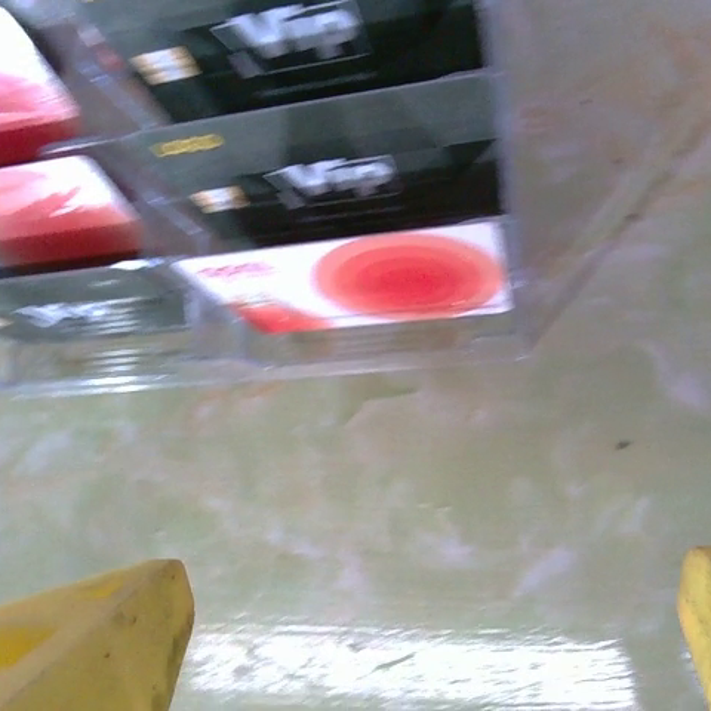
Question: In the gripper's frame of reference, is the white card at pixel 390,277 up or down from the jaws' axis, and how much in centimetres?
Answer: up: 2.4

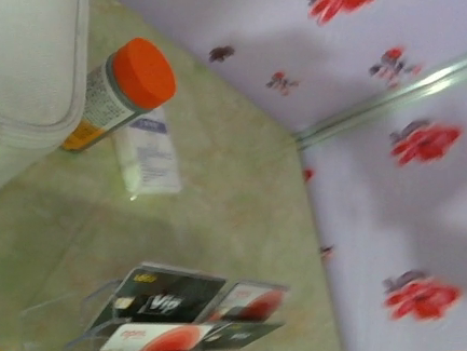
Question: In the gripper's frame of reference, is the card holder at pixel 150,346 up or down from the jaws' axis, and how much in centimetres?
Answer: down: 13.9

